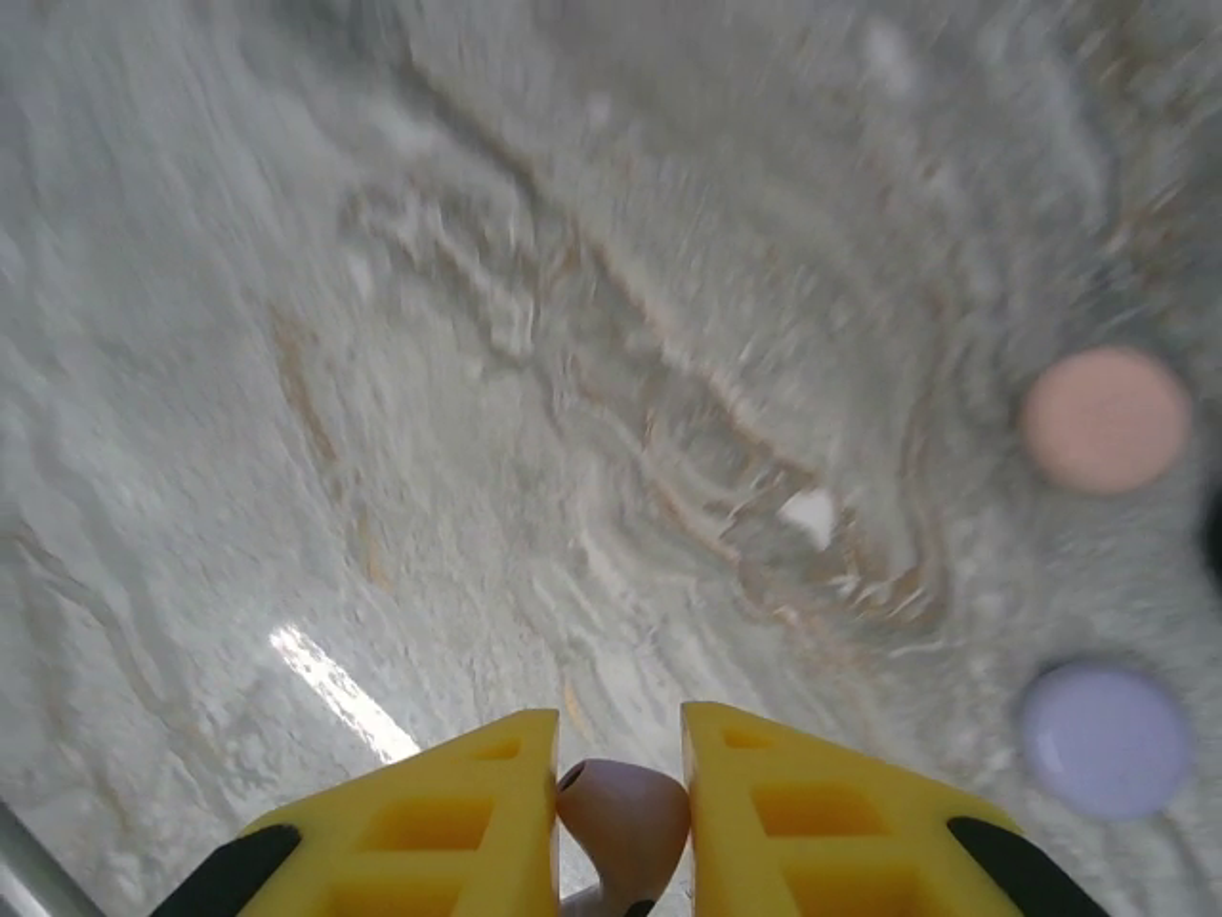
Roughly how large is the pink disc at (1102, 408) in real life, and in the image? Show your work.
True span ≈ 4.8 cm
Edge pixels: (1082, 354), (1132, 488)
Span in the image = √((1132 - 1082)² + (488 - 354)²) = 143 px
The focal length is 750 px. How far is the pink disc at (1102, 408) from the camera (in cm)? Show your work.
Distance from the camera = focal length · true span / span in the image = 750 · 4.8 / 143 = 25.2 cm
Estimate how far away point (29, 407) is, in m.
0.311
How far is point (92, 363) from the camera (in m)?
0.310
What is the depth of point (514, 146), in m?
0.301
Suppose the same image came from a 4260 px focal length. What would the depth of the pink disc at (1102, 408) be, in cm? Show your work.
Distance from the camera = focal length · true span / span in the image = 4260 · 4.8 / 143 = 143.0 cm
